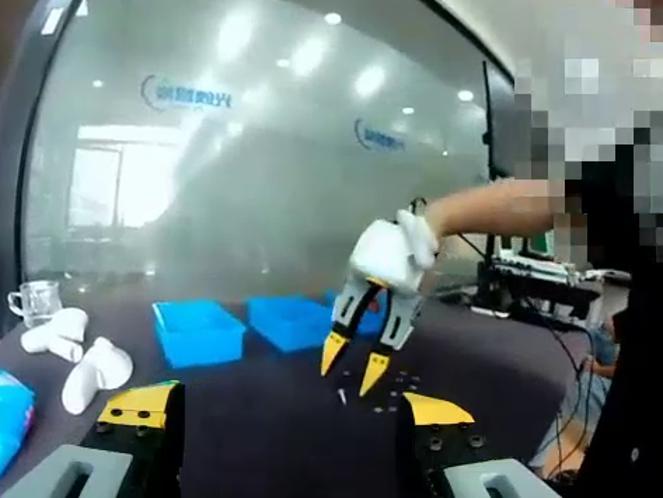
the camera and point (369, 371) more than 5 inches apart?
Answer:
Yes
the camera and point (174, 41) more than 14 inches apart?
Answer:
Yes
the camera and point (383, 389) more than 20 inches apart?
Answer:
No
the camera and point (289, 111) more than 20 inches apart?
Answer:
Yes
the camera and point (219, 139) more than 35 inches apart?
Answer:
No
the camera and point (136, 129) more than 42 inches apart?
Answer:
No
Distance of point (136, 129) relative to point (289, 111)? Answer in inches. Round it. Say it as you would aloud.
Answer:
Sixteen inches
